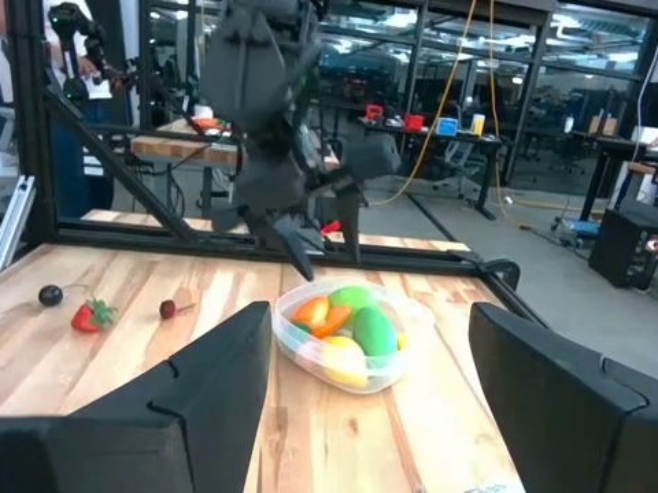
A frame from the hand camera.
Give an estimate of the distance between the surface at (605, 289) and the surface at (490, 111).
(A) 147 cm
(B) 346 cm
(C) 225 cm
(C)
Give an estimate of the distance between the surface at (480, 432) and the surface at (342, 460).
(A) 10 cm
(B) 14 cm
(B)
Give an estimate of the distance between the surface at (147, 247) and the surface at (255, 338).
(A) 69 cm
(B) 125 cm
(A)
Distance of the surface at (342, 460) from camera < 30 cm?
(A) Yes
(B) No
(B)
I need to know if the surface at (569, 210) is closer than 300 cm to the camera.
(A) Yes
(B) No
(B)
How far away does the surface at (480, 432) sit from the point where this was shot?
(A) 29 cm
(B) 42 cm
(B)
What's the camera depth reading for the surface at (490, 111)?
(A) 447 cm
(B) 242 cm
(A)
Estimate the distance from the camera to the surface at (255, 338).
(A) 3 cm
(B) 2 cm
(C) 5 cm
(D) 9 cm
(D)
